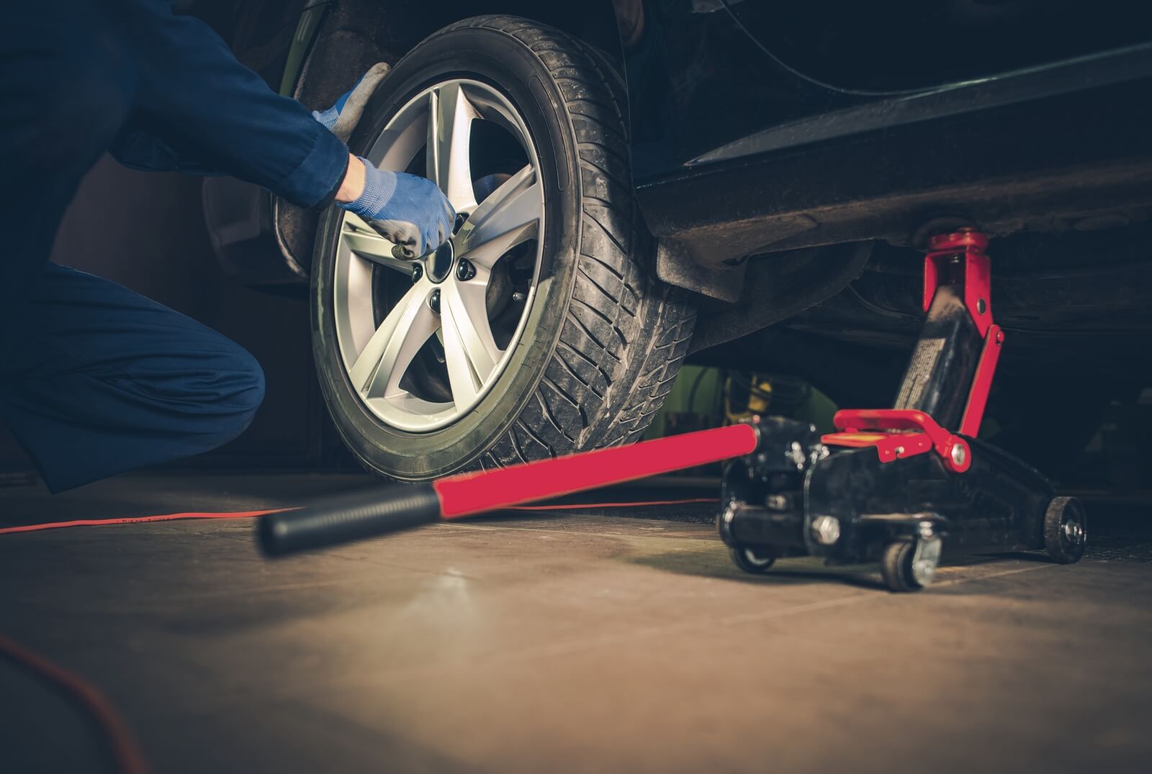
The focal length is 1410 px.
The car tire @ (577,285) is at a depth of 197 centimeters.
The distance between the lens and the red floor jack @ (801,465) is 162 centimeters.
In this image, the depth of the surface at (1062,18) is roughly 154 centimeters.
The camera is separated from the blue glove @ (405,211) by 191 centimeters.
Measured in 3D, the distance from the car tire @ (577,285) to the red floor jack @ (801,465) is 49 centimeters.
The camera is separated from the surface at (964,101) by 160 centimeters.
